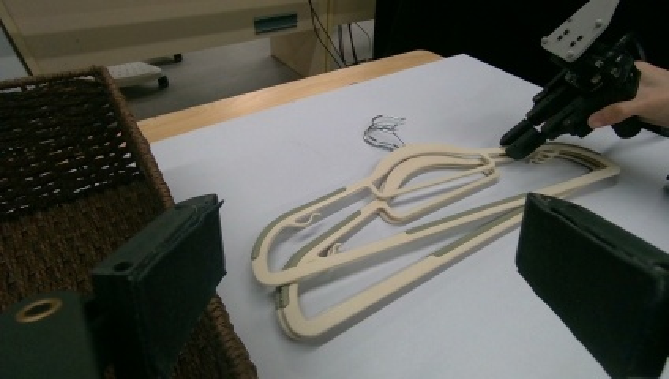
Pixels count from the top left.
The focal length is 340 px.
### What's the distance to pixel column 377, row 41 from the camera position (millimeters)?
about 1511 mm

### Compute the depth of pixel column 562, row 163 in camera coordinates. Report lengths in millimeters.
about 421 mm

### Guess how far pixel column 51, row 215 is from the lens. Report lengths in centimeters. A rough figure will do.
about 31 cm

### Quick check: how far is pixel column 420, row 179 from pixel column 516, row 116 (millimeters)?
about 229 mm

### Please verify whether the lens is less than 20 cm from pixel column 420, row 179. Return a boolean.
false

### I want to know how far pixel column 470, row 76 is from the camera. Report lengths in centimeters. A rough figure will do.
about 60 cm

